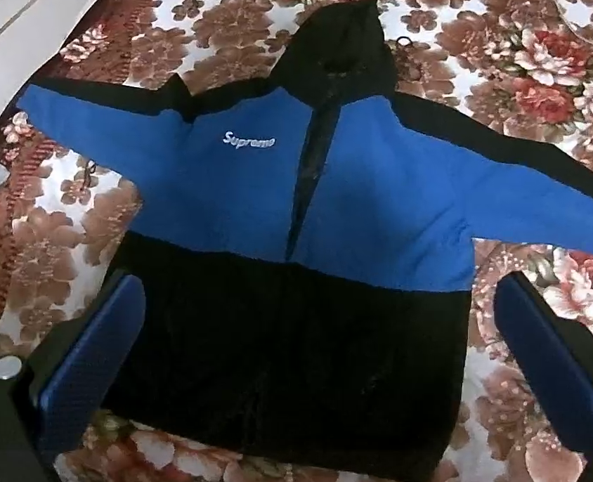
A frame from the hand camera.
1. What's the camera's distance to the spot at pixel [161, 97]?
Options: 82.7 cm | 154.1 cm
82.7 cm
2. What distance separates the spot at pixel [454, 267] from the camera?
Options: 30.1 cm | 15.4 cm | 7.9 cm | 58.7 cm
58.7 cm
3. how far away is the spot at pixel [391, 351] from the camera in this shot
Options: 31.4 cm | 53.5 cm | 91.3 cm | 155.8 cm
53.5 cm
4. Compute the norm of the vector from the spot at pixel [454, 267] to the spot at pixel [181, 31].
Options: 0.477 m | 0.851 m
0.851 m
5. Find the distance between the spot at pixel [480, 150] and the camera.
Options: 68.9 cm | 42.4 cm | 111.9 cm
68.9 cm
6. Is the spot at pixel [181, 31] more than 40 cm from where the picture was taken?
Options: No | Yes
Yes
